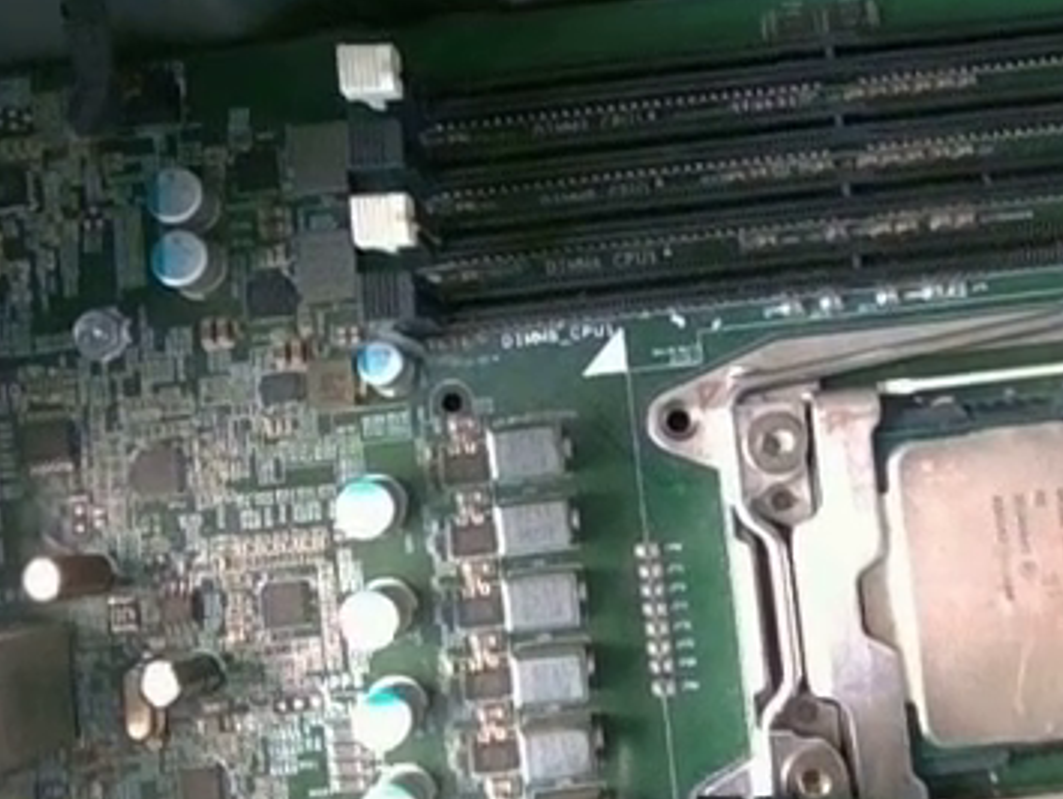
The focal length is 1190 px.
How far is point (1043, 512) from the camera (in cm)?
16.2
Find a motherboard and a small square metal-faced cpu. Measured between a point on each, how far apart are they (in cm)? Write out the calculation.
Motherboard: at (1037, 410), depth: about 16.7 cm
Small square metal-faced cpu: at (1037, 596), depth: about 16.1 cm
Offset in the image plane: about 2.5 cm
Depth offset = 16.7 - 16.1 = 0.6 cm
Distance = sqrt(offset in the image plane^2 + depth offset^2) = sqrt(2.5^2 + 0.6^2) = 2.6 cm
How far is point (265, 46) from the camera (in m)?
0.175
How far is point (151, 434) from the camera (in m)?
0.171
